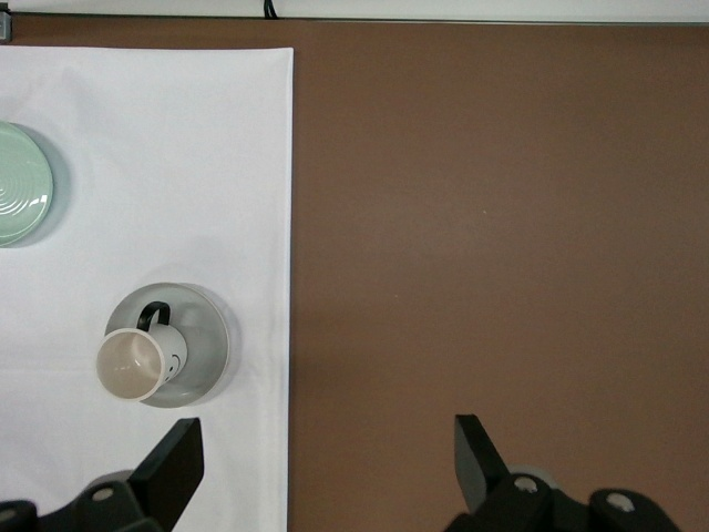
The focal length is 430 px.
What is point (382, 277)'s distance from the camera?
0.631 m

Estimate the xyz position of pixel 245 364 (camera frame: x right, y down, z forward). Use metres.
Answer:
(-0.167, 0.143, 0.638)

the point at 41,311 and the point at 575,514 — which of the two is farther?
the point at 41,311

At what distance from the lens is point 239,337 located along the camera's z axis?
2.091 feet

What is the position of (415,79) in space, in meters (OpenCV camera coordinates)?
(0.086, -0.276, 0.626)

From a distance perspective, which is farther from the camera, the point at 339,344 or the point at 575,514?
the point at 339,344

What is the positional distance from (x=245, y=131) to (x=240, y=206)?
0.366ft

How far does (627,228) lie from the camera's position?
62.1cm

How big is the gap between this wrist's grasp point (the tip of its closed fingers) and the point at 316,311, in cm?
47.3

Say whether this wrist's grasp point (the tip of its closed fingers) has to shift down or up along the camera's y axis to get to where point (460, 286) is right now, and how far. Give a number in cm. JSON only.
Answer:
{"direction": "up", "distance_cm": 3.2}

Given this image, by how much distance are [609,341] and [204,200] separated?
0.633 m

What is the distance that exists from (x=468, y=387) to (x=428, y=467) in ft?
0.436

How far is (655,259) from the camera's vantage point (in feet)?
2.035

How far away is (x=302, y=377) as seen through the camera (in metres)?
0.636

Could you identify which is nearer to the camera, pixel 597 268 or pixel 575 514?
pixel 575 514

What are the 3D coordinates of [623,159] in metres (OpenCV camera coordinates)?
(0.388, -0.159, 0.620)

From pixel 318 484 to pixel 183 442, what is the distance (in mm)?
573

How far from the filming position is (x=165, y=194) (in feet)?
2.088

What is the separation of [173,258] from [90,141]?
0.712 feet

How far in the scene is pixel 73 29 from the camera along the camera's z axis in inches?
25.04

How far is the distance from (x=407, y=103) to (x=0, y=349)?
717 mm

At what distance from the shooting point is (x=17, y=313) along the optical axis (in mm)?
646

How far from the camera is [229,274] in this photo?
2.087 feet

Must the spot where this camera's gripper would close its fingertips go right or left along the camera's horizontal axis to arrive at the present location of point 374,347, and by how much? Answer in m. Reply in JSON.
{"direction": "right", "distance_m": 0.037}

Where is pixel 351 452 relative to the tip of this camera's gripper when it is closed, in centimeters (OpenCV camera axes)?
(0.3, 21.5, 47.1)
